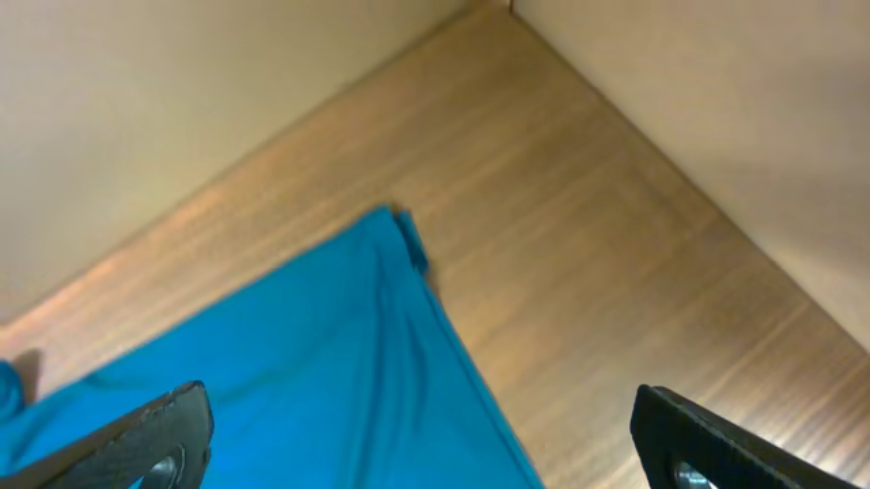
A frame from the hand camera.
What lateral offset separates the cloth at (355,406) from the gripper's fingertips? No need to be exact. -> Should be 8 cm left.
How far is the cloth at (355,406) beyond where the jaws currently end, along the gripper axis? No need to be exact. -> Approx. 26 cm.
